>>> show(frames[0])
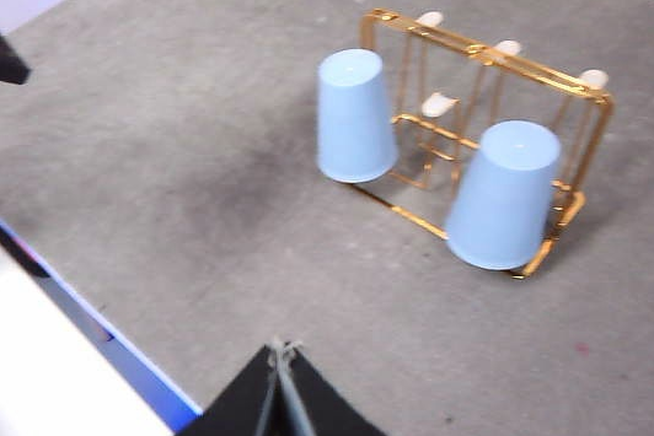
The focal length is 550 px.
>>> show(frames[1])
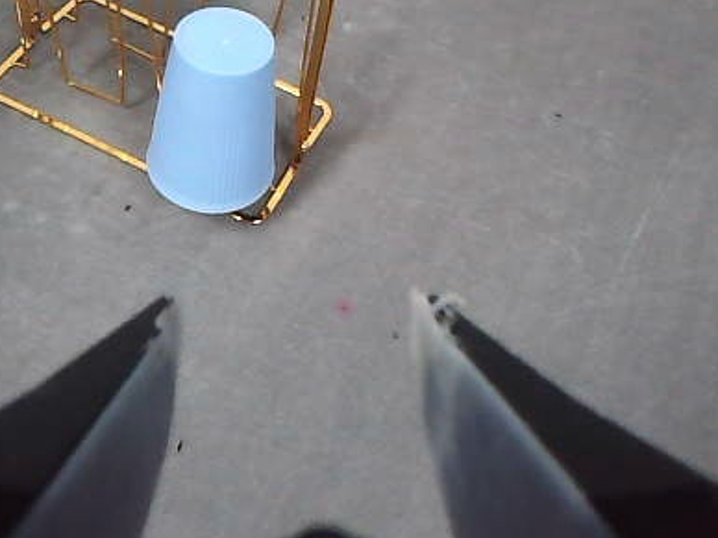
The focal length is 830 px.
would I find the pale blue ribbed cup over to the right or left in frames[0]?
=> Right.
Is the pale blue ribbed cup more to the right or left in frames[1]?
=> Left.
